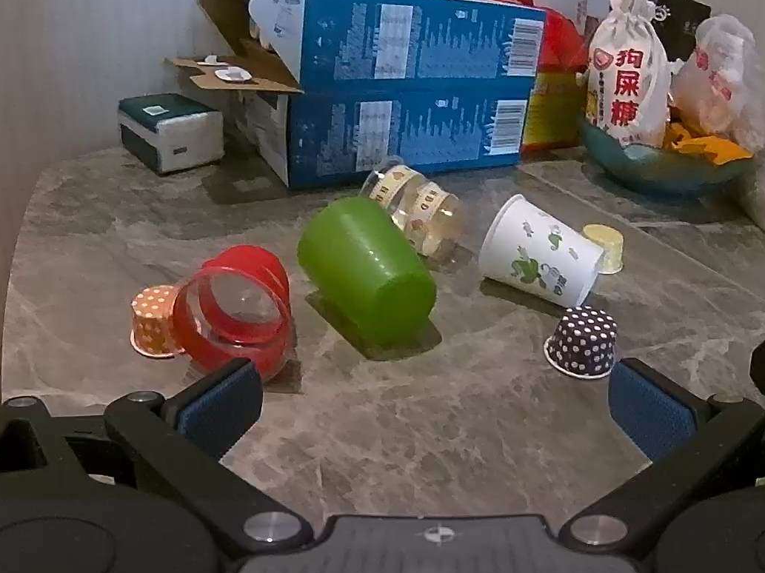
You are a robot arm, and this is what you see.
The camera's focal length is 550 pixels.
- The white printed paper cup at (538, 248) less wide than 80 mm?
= Yes.
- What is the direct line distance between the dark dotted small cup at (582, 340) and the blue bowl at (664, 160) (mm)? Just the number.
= 333
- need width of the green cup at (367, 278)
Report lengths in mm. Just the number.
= 61
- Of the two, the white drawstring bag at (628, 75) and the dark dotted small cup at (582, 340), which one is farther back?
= white drawstring bag
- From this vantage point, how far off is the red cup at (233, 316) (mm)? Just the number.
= 350
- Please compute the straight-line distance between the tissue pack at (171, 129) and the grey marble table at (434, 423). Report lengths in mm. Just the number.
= 435
